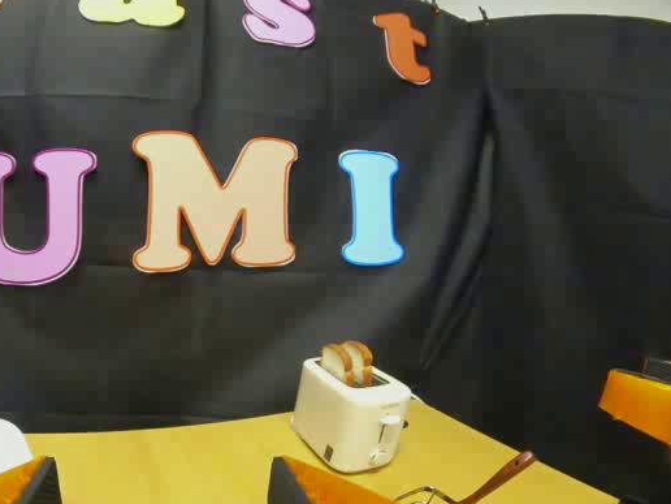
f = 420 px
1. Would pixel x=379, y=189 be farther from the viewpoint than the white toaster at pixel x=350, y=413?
Yes
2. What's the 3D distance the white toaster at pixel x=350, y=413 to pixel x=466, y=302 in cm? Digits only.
45.2
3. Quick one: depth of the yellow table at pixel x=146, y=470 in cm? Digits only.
51.2
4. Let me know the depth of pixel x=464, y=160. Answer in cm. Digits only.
90.7
